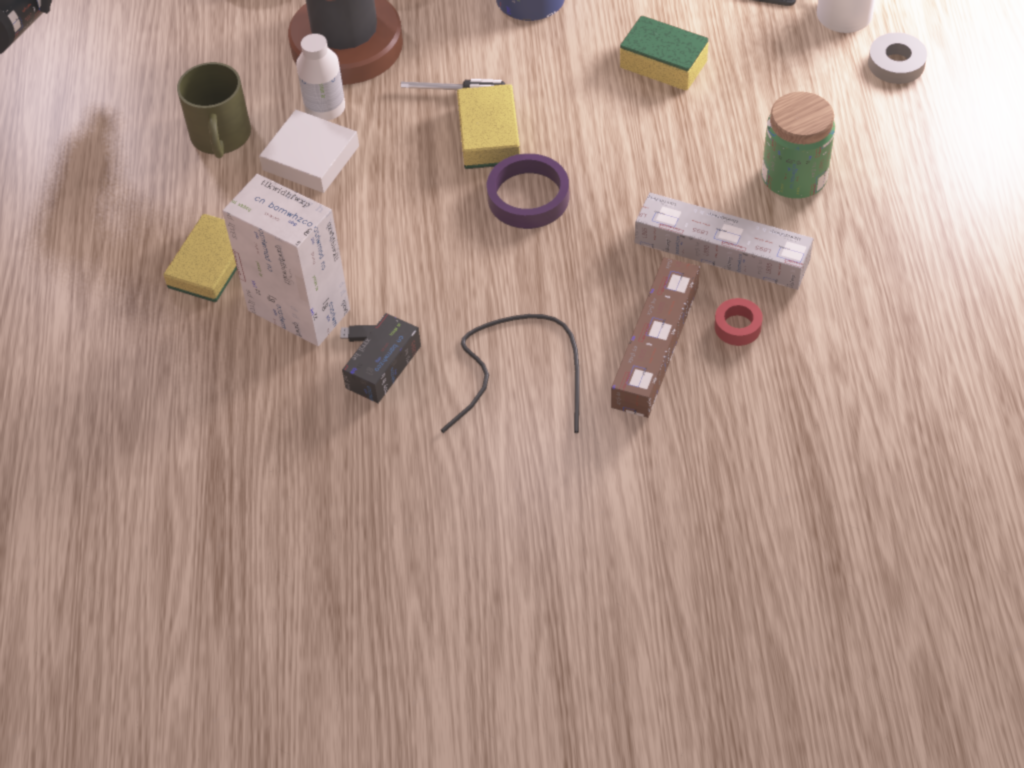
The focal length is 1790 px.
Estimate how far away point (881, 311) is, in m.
1.976
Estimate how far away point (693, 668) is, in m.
1.733
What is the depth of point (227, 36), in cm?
227.1
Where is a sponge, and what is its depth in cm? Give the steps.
Pixel: (664, 52)
Endpoints: (624, 39), (703, 66)
Apparent span = √((703 - 624)² + (66 - 39)²) = 83 px
Actual span ≈ 10.2 cm
Distance = focal length · actual span / apparent span = 1790 · 10.2 / 83 = 220.0 cm
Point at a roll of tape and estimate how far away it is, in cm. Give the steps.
Pixel: (527, 167)
Endpoints: (487, 191), (568, 191)
Apparent span = 568 - 487 = 81 px
Actual span ≈ 9.4 cm
Distance = focal length · actual span / apparent span = 1790 · 9.4 / 81 = 207.7 cm
